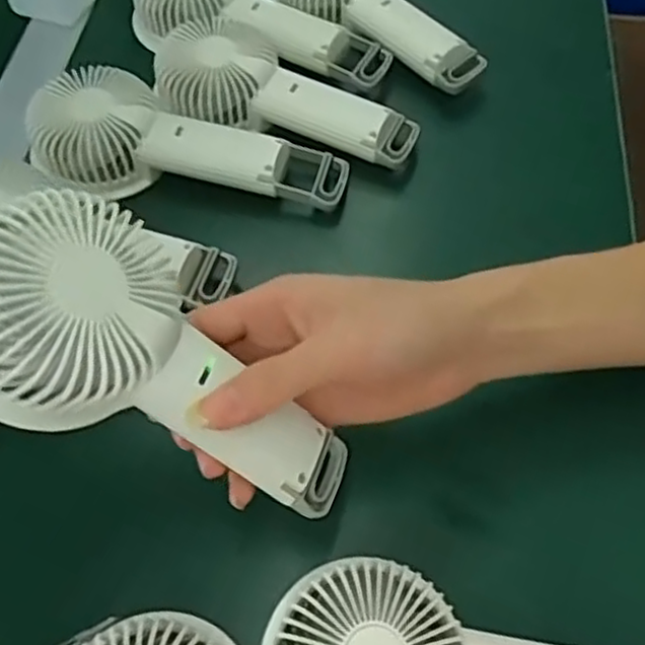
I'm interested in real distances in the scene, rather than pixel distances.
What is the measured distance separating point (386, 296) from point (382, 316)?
1.7 centimetres

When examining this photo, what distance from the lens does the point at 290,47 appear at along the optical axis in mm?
493

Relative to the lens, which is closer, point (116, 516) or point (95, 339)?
point (95, 339)

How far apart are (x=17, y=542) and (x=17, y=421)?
0.27m

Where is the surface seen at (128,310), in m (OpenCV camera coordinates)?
(-0.072, -0.005, 0.270)

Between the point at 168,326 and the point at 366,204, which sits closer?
the point at 168,326

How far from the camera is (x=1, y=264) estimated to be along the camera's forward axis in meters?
0.25

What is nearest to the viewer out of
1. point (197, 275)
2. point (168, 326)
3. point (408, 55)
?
point (168, 326)

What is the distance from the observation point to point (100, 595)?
1.645 ft

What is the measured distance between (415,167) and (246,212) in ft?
0.38

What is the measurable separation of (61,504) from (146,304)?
29.6cm

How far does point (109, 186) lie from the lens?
0.46 metres

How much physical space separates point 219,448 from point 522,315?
148mm

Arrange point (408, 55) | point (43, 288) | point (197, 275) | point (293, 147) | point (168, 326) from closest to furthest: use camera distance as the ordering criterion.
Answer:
1. point (43, 288)
2. point (168, 326)
3. point (197, 275)
4. point (293, 147)
5. point (408, 55)

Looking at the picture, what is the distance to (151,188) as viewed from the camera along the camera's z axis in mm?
463

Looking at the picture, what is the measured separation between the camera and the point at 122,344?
0.875 ft

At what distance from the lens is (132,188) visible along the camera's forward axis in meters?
0.46

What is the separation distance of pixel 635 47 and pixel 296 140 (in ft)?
1.89

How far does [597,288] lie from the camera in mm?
341

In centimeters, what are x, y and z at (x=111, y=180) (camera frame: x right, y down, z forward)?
(-13.2, -9.0, 45.3)

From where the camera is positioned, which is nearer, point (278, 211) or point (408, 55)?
point (278, 211)

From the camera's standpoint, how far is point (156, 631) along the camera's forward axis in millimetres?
322

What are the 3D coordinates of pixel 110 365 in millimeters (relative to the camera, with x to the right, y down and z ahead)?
(-78, 16, 266)
